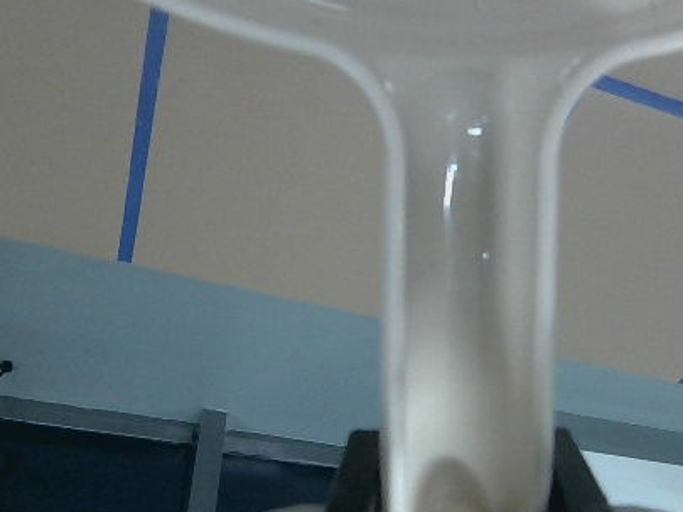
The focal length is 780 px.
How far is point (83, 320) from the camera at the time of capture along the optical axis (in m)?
1.612

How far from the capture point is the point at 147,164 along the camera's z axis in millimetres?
473

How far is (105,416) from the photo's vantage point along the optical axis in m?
1.847

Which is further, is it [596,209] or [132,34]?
[596,209]

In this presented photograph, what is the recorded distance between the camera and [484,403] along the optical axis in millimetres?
136

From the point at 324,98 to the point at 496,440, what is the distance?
1.088ft

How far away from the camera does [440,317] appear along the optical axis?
139mm

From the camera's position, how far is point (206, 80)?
43.7 cm

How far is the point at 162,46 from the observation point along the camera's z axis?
0.426 metres

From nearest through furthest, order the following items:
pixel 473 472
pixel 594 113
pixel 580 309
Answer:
pixel 473 472 → pixel 594 113 → pixel 580 309

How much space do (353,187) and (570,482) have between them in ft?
1.197

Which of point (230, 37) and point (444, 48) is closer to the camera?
point (444, 48)

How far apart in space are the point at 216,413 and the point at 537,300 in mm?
1737

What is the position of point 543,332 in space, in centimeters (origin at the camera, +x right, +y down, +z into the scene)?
(3.6, 1.4, 13.7)

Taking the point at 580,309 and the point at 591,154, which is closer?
the point at 591,154

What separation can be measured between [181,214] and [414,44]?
359 mm

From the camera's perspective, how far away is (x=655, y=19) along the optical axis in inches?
6.98

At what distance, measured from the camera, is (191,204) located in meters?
0.490

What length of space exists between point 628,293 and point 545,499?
17.32 inches

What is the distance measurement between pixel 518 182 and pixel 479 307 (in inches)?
0.94

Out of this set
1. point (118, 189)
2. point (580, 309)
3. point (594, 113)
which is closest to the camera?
point (594, 113)

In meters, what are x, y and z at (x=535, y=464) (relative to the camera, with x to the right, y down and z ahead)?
(0.034, 0.036, 0.132)

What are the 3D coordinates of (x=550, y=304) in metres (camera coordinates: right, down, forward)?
(0.038, 0.009, 0.141)
